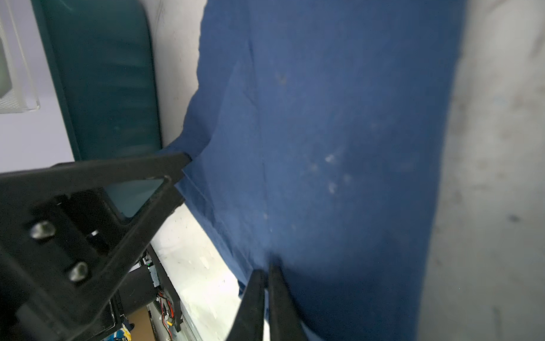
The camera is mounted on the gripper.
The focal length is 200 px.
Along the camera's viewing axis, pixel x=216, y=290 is 17.3cm out.
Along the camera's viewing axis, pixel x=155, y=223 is 10.2cm out.
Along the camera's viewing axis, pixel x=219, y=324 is 18.5cm out.
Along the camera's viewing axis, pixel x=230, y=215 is 10.7cm out.
